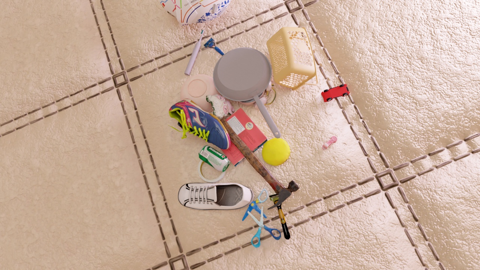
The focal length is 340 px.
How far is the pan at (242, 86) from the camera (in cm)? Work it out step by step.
Edge pixels: (213, 81), (280, 134)
Actual size ≈ 28.0 cm
Size in pixels = √((280 − 213)² + (134 − 81)²) = 85 px
Distance from the camera = focal length × actual size / size in pixels = 340 × 28.0 / 85 = 112.0 cm
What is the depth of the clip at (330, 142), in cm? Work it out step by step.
Edge pixels: (322, 148), (337, 137)
Actual size ≈ 6.0 cm
Size in pixels = √((337 − 322)² + (148 − 137)²) = 19 px
Distance from the camera = focal length × actual size / size in pixels = 340 × 6.0 / 19 = 107.4 cm
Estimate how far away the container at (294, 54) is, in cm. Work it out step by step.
Edge pixels: (284, 27), (297, 88)
Actual size ≈ 21.1 cm
Size in pixels = √((297 − 284)² + (88 − 27)²) = 62 px
Distance from the camera = focal length × actual size / size in pixels = 340 × 21.1 / 62 = 115.7 cm
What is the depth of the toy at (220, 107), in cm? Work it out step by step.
Edge pixels: (215, 94), (226, 116)
Actual size ≈ 8.4 cm
Size in pixels = √((226 − 215)² + (116 − 94)²) = 25 px
Distance from the camera = focal length × actual size / size in pixels = 340 × 8.4 / 25 = 114.2 cm
